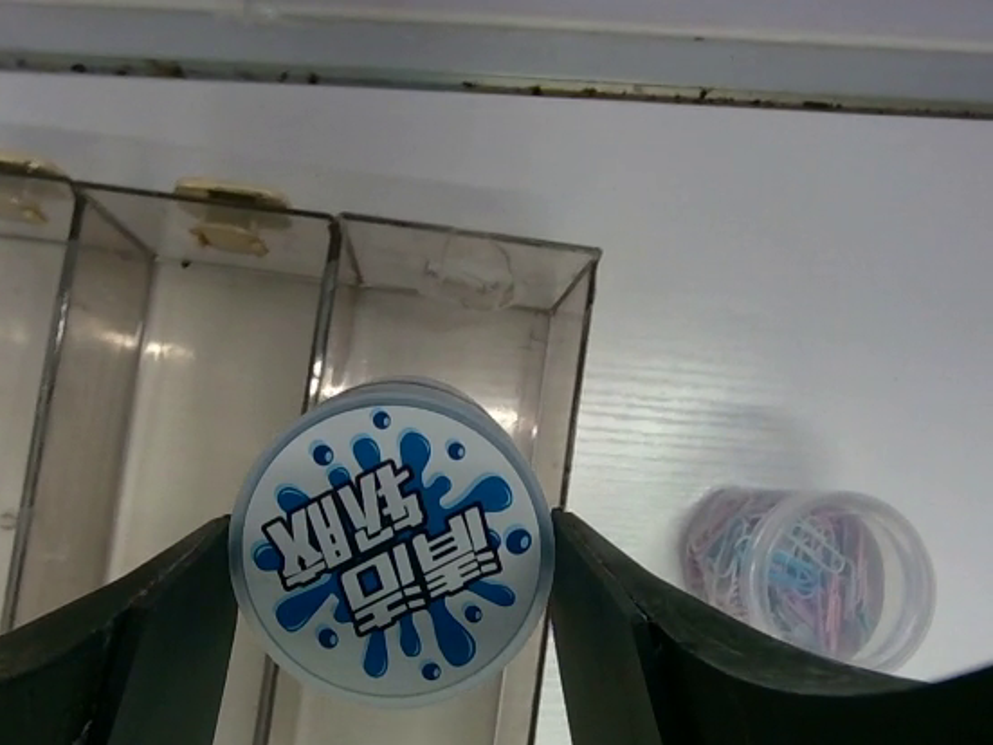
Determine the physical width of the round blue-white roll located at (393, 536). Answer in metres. Close to 0.063 m.
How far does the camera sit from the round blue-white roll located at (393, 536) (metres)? 0.139 m from the camera.
